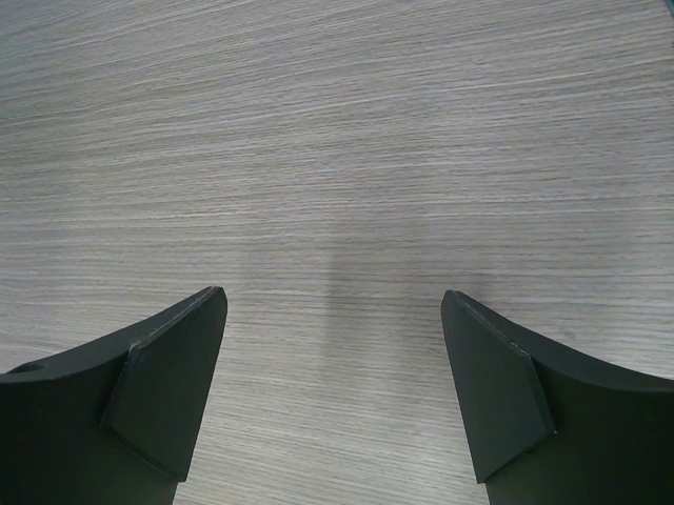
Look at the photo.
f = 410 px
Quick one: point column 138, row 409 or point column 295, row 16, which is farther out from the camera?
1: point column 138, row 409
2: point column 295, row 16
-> 2: point column 295, row 16
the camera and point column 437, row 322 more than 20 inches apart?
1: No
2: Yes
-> 1: No
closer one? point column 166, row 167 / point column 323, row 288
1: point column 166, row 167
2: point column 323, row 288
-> 2: point column 323, row 288
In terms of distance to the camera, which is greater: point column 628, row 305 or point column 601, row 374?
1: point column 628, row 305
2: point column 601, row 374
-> 1: point column 628, row 305
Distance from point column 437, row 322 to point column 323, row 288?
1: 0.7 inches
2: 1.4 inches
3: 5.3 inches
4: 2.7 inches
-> 4: 2.7 inches
